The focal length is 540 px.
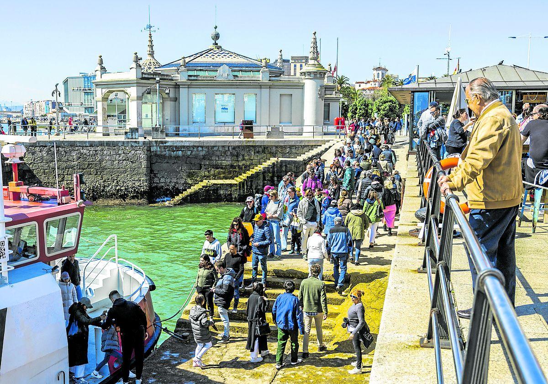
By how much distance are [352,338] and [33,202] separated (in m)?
6.43

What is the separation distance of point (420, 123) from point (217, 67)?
94.9 feet

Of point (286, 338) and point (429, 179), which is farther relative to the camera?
point (286, 338)

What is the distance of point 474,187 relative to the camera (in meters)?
3.79

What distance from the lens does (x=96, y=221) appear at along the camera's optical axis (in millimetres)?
28125

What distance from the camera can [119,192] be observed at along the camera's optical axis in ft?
107

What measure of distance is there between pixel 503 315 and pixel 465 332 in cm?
244

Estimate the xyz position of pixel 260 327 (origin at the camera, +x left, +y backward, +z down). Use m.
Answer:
(0.24, -9.26, 2.32)

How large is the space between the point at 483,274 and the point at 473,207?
88.8 inches

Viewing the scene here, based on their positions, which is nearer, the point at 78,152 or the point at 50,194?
the point at 50,194

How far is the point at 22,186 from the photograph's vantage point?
10.5 metres

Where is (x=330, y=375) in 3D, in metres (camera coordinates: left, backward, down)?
(-0.93, -8.77, 2.98)

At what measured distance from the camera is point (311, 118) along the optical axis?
3759 centimetres

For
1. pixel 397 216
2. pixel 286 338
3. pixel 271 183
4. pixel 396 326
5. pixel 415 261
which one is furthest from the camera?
pixel 271 183

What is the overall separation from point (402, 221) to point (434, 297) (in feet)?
14.9

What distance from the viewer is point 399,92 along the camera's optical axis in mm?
15844

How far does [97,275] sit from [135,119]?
25.9 metres

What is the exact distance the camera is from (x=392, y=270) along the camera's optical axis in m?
5.52

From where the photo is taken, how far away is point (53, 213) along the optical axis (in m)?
9.59

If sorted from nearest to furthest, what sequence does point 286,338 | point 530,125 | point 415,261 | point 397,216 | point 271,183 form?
point 415,261 → point 530,125 → point 286,338 → point 397,216 → point 271,183

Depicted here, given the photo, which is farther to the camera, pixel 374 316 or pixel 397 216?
pixel 397 216

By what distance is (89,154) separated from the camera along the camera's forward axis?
106ft

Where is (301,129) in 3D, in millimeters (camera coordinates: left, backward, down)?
(-1944, -37875, -4386)
